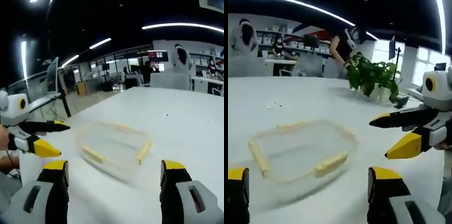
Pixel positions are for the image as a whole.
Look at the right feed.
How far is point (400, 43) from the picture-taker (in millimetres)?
5277

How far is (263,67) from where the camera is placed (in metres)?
0.903

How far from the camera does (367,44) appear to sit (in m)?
5.929

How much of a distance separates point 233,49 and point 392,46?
282.4cm

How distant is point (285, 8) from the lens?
3.662 metres

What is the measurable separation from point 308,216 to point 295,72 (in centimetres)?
271.0

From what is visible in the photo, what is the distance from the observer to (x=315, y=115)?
1.538ft

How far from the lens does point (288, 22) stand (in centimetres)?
443.7

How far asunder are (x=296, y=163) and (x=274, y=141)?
0.280 ft

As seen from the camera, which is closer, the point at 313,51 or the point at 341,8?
the point at 341,8

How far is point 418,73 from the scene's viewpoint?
5.051 metres

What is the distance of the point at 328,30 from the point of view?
495.1 centimetres

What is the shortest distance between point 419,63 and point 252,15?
24.000 feet

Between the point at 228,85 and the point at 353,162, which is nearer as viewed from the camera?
the point at 353,162

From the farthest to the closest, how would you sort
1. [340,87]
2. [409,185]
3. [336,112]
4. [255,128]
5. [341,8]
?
[341,8] → [340,87] → [336,112] → [255,128] → [409,185]

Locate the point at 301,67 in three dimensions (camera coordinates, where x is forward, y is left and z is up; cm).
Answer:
(257.9, 78.5, 92.6)

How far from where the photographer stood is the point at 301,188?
190mm

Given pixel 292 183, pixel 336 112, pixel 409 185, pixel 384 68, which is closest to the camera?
pixel 292 183

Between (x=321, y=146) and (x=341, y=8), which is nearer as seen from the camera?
(x=321, y=146)

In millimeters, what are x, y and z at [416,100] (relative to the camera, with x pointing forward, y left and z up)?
(1461, -964, 123)

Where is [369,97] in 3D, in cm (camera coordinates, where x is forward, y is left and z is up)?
(86.8, -19.6, 9.1)

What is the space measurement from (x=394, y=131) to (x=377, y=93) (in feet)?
1.240

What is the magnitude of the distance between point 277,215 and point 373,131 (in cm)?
39.6
